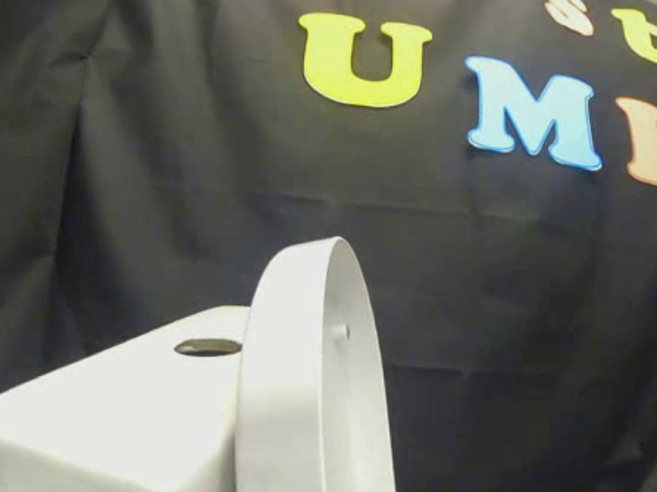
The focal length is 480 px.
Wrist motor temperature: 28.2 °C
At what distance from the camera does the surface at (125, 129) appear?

38.3 in

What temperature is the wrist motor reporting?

The wrist motor is reporting 28.2 °C.

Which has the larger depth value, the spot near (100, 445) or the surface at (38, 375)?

the surface at (38, 375)

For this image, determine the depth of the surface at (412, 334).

38.2 in

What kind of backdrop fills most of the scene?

A dark, slightly wrinkled fabric sheet hangs across the background.

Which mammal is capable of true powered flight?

The bat is the only mammal capable of true powered flight.

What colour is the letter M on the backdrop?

The letter M is light blue.

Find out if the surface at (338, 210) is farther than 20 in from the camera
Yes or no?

yes

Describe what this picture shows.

A white object with an upright rounded panel and an oval opening in its top stands in front of a dark cloth decorated with colourful letters.

